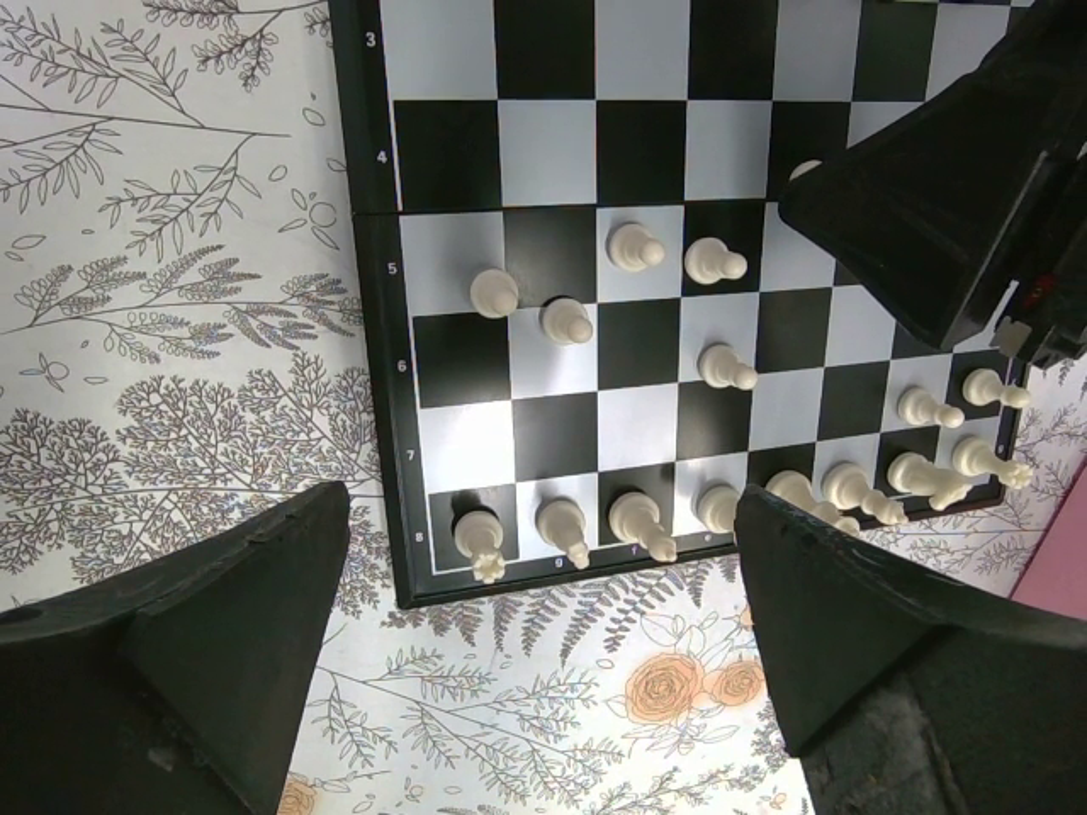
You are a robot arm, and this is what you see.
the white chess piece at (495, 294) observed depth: 0.213 metres
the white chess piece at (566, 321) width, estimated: 0.017 metres
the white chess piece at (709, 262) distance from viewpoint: 0.227 metres
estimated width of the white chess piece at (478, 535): 0.016 metres
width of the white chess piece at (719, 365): 0.020 metres
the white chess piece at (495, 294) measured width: 0.016 metres
